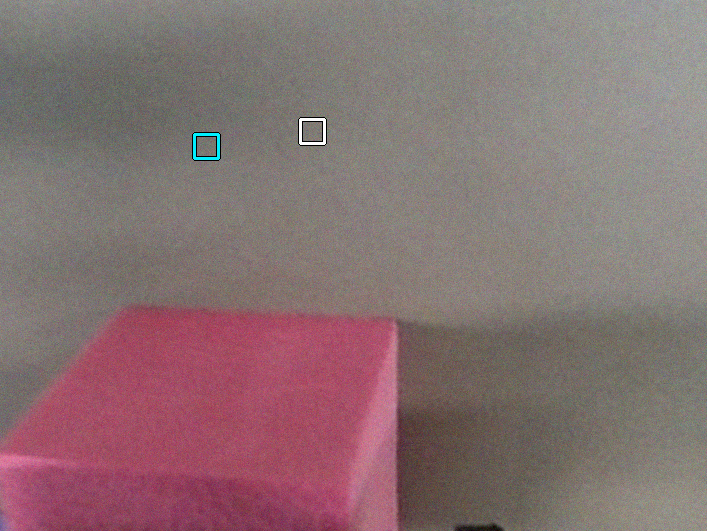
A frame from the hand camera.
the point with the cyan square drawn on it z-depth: 7.4 in
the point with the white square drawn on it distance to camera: 7.3 in
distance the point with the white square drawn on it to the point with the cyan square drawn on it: 0.8 in
